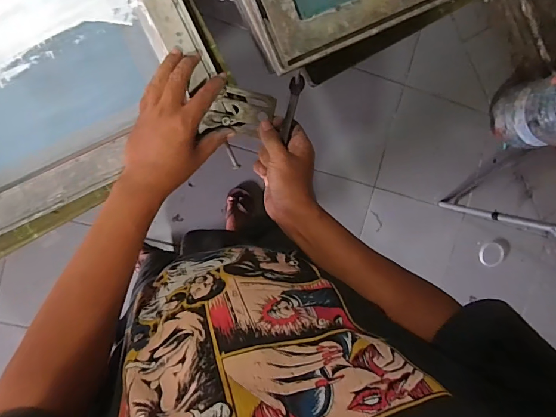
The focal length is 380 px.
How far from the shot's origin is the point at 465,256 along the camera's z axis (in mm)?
1573

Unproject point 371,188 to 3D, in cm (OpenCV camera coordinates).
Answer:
(34.9, -7.5, 142.9)

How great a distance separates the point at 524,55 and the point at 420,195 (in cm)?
64.0

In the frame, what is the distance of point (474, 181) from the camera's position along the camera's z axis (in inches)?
59.99

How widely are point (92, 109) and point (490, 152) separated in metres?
1.494

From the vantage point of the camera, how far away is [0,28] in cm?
42.7

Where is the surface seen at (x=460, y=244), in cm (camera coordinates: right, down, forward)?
(74.3, 14.9, 155.6)

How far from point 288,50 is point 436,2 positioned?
17.6cm

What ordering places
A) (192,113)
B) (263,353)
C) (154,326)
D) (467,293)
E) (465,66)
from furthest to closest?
(467,293)
(465,66)
(192,113)
(154,326)
(263,353)

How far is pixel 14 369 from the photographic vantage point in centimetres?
30.8

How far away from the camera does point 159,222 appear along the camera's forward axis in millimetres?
1343

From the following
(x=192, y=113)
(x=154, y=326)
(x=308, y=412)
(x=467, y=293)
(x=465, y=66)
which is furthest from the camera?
(x=467, y=293)

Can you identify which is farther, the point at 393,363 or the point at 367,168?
the point at 367,168

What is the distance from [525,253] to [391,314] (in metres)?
1.501

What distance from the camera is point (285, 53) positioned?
41.0 cm

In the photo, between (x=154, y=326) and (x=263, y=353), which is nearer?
(x=263, y=353)

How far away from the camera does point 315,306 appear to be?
0.360m

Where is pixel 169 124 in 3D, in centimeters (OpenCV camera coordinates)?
(-11.1, -8.6, 39.8)

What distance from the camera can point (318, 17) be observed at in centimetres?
40.4

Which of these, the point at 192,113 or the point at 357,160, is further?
the point at 357,160

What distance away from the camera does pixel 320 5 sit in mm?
424

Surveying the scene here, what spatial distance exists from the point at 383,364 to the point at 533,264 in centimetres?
168.1

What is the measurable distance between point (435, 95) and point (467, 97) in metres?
0.115
